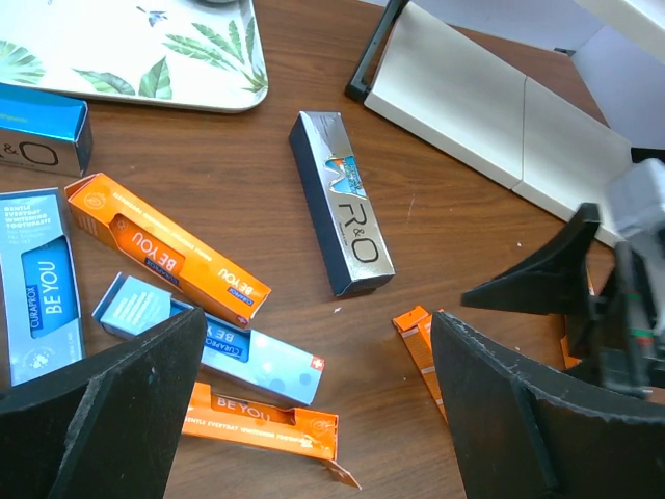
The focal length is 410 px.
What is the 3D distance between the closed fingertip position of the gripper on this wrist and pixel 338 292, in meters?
0.228

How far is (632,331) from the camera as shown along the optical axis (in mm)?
200

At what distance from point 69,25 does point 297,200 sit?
0.275 m

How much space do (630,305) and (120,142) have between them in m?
0.403

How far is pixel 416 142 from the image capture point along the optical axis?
51.9cm

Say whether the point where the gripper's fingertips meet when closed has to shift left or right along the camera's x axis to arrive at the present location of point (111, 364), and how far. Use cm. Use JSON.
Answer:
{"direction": "left", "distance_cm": 4.3}

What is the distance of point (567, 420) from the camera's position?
2.49 inches

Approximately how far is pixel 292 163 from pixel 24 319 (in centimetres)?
26.8

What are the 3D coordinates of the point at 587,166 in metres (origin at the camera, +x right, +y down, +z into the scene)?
(0.378, -0.131, 0.610)

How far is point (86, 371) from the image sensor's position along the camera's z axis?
0.281ft

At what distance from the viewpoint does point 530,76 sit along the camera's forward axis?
0.726 metres

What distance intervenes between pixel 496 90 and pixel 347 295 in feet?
1.380

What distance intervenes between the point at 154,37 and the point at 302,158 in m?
0.203

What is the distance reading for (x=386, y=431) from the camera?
346mm

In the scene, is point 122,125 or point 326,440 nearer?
point 326,440

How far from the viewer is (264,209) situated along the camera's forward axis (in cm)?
39.2

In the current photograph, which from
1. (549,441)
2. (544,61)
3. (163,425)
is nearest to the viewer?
(549,441)

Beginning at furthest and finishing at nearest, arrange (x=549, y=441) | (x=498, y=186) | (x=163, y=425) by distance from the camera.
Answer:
(x=498, y=186)
(x=163, y=425)
(x=549, y=441)

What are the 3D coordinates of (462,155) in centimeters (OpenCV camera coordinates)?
(16.0, -12.6, 52.3)

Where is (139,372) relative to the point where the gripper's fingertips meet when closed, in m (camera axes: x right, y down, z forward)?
(-0.039, 0.004, -0.052)

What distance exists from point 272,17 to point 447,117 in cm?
26.0

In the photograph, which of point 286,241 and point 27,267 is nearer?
point 27,267

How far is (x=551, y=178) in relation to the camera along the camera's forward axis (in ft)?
1.836

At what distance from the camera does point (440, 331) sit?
13.5 centimetres

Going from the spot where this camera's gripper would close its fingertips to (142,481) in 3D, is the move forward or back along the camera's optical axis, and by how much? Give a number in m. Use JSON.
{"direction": "back", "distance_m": 0.050}

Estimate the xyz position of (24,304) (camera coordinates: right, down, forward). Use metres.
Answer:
(-0.203, 0.033, 0.258)

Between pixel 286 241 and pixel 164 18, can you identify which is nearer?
pixel 286 241
